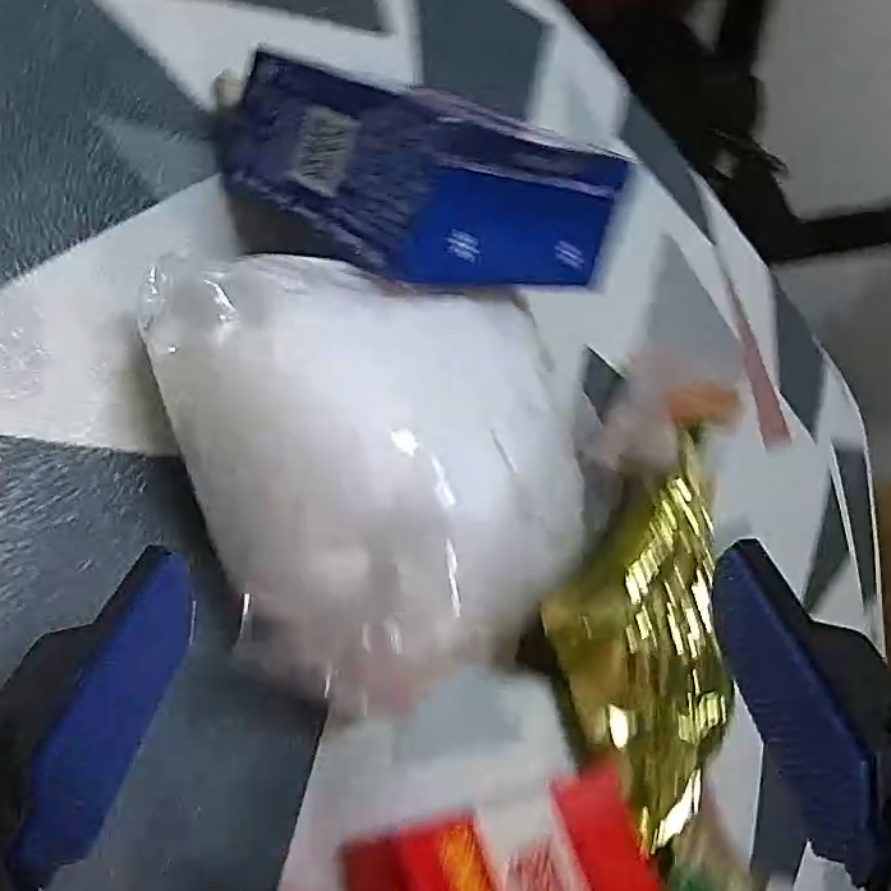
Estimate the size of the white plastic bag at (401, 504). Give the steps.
Real span ≈ 9.2 cm
Endpoints: (316, 260), (458, 664)
Span in pixels = √((458 - 316)² + (664 - 260)²) = 428 px
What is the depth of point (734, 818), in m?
0.292
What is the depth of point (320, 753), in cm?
17.7
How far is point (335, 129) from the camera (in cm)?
18.3
